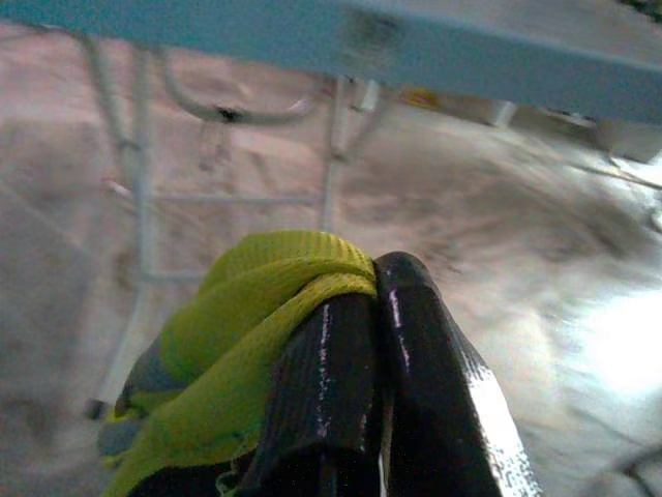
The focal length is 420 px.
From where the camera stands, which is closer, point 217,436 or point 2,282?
point 217,436

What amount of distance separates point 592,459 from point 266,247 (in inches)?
42.58

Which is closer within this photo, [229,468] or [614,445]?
[229,468]

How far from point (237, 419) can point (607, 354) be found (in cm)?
128.3

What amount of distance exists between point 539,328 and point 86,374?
1.055 metres

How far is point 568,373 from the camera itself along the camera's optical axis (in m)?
1.018

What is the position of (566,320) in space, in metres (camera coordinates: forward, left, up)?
(1.134, -0.643, -0.207)

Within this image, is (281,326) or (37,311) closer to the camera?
(281,326)

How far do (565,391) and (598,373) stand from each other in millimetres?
136

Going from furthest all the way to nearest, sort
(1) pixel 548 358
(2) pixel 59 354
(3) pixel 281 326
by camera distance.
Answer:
(1) pixel 548 358, (2) pixel 59 354, (3) pixel 281 326

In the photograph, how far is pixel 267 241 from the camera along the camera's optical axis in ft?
0.296

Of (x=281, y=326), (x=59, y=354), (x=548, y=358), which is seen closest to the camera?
(x=281, y=326)

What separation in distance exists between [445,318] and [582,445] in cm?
107.1

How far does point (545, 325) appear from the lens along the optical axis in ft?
3.620

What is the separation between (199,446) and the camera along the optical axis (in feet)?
0.273

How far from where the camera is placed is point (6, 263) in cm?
86.5

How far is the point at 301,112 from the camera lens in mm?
740

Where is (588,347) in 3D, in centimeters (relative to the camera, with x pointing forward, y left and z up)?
(109.0, -67.5, -27.0)

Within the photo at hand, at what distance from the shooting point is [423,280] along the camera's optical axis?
0.076 meters

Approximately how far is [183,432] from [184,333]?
0.021 metres

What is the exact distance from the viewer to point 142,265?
75.8 centimetres

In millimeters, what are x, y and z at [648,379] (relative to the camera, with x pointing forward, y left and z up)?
(1068, -815, -347)

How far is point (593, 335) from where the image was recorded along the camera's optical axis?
1122 millimetres
